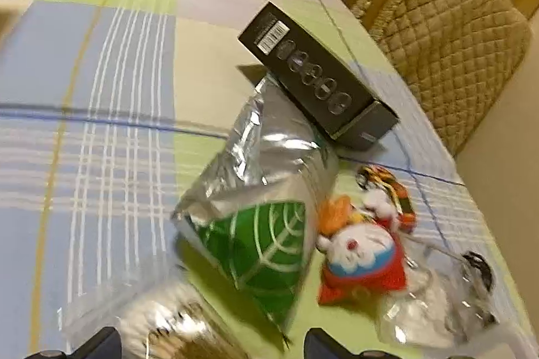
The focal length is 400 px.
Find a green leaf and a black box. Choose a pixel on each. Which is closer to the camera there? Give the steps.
Green leaf: pixel (257, 244), depth ~ 19.0 cm
Black box: pixel (332, 96), depth ~ 26.4 cm
Comparison: 19.0 < 26.4
Closer: green leaf
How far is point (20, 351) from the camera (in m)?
0.16
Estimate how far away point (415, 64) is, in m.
0.65
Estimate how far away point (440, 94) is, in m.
0.71
